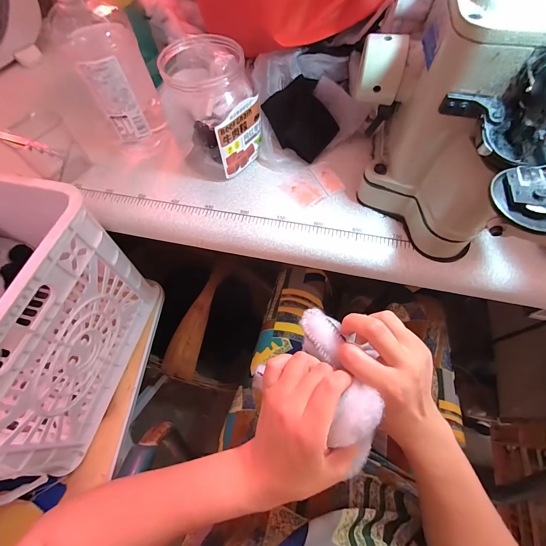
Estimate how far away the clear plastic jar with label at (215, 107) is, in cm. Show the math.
Edges: (188, 36), (235, 176)
Real span ≈ 19.7 cm
Span in the image = √((235 − 188)² + (176 − 36)²) = 148 px
Focal length ≈ 280 px
Depth = focal length × real span / span in the image = 280 × 19.7 / 148 = 37.3 cm
